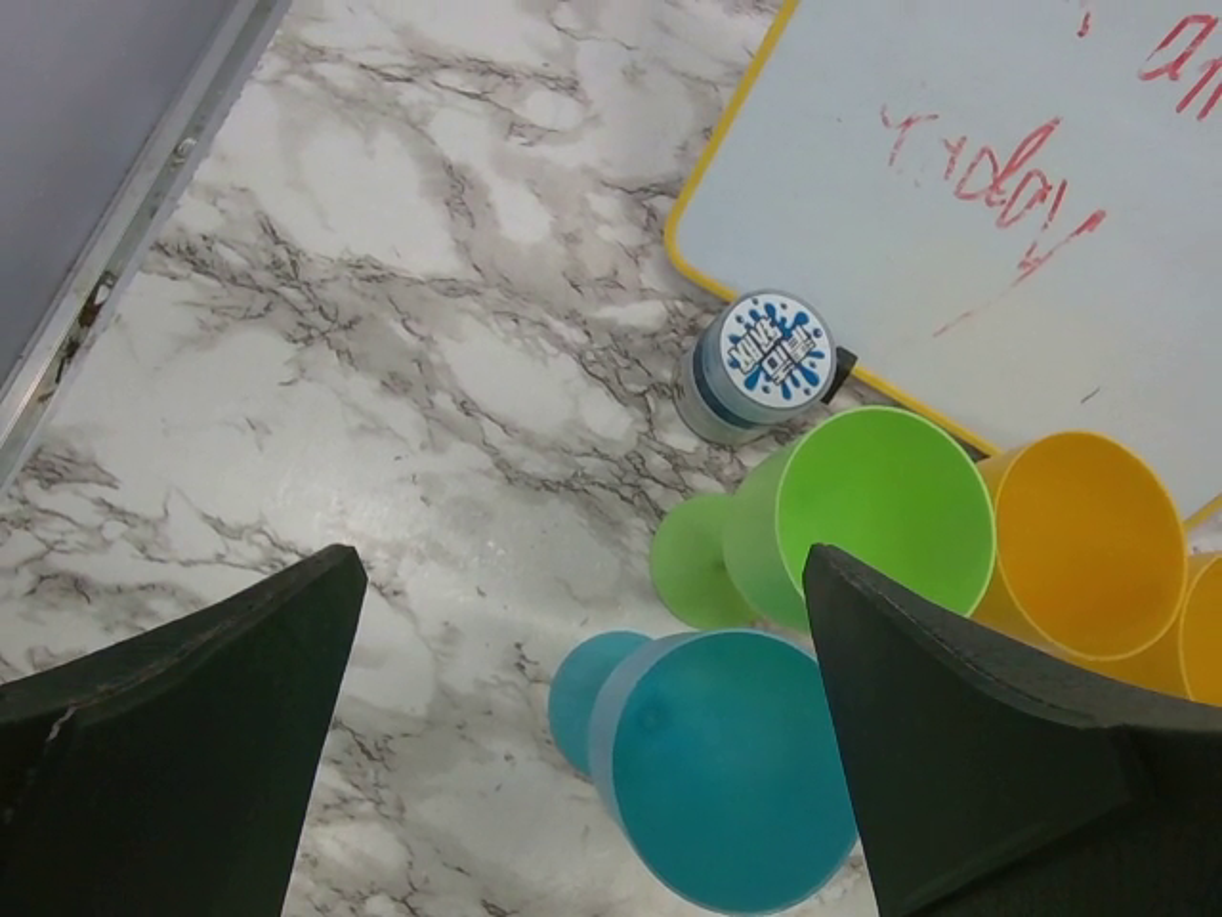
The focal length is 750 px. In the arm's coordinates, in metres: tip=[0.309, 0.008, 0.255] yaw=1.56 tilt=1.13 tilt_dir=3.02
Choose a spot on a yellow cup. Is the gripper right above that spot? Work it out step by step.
Yellow cup: at (1089, 572)
Spot straight below the gripper: (492, 618)
Error right in the picture ≈ 0.237 m
Error up in the picture ≈ 0.015 m
Picture right, in the arm's axes = (cos(yaw), sin(yaw)) = (cos(1.56), sin(1.56)) = (0.011, 1.000)
Picture up, in the arm's axes = (-sin(yaw), cos(yaw)) = (-1.000, 0.011)
Move = error right × picture right + error up × picture up = 0.237 × (0.011, 1.000) + 0.015 × (-1.000, 0.011) = (-0.012, 0.237) m
New position = tip + move = (0.309, 0.008) + (-0.012, 0.237) = (0.297, 0.245) m
Distance to move = √((-0.012)² + 0.237²) = 0.237 m
Lined up (within 0.02 m)? 0.237 ≥ 0.02, so no
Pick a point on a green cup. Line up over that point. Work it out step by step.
Green cup: at (875, 486)
Spot straight below the gripper: (492, 618)
Error right in the picture ≈ 0.143 m
Error up in the picture ≈ 0.049 m
Picture right, in the arm's axes = (cos(yaw), sin(yaw)) = (cos(1.56), sin(1.56)) = (0.011, 1.000)
Picture up, in the arm's axes = (-sin(yaw), cos(yaw)) = (-1.000, 0.011)
Move = error right × picture right + error up × picture up = 0.143 × (0.011, 1.000) + 0.049 × (-1.000, 0.011) = (-0.047, 0.144) m
New position = tip + move = (0.309, 0.008) + (-0.047, 0.144) = (0.262, 0.152) m
Distance to move = √((-0.047)² + 0.144²) = 0.151 m
Lined up to begin with (within 0.02 m)? 0.151 ≥ 0.02, so no
